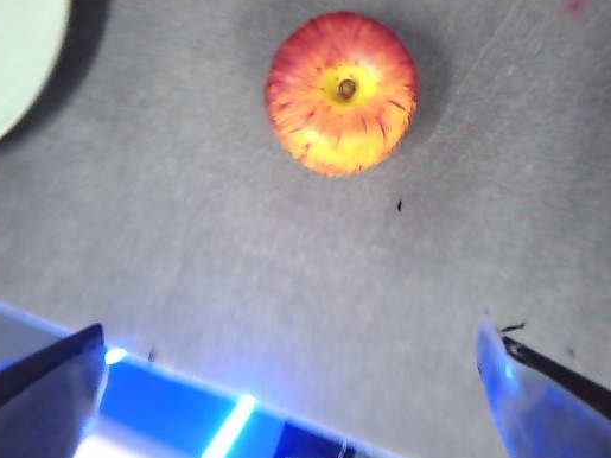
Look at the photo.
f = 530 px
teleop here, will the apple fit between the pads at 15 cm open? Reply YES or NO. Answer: YES
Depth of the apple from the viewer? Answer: Maybe 23.0 cm.
